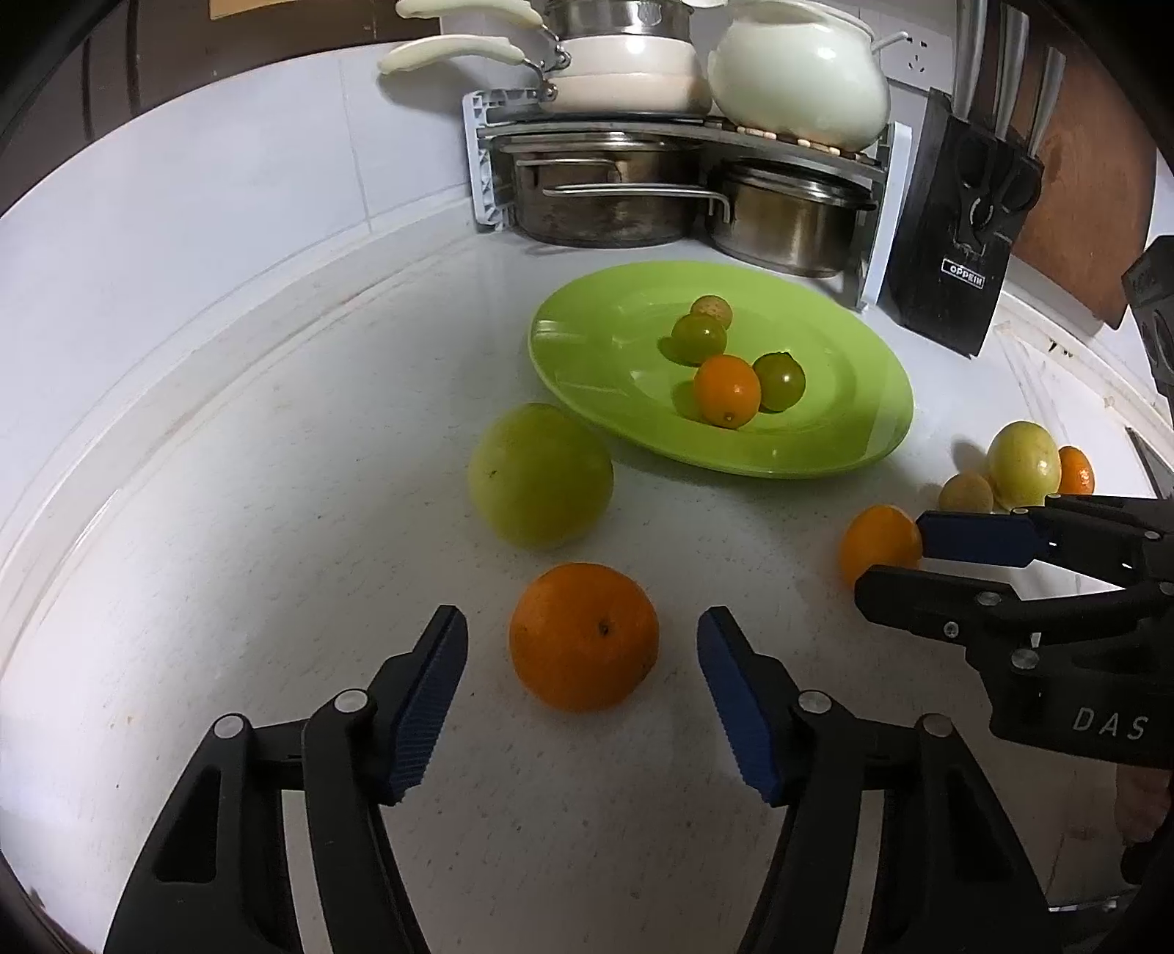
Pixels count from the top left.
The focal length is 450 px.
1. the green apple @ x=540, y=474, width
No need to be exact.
5 cm
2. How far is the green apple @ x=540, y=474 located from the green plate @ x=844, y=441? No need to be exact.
14 cm
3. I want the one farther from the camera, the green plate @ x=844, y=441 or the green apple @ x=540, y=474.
The green plate
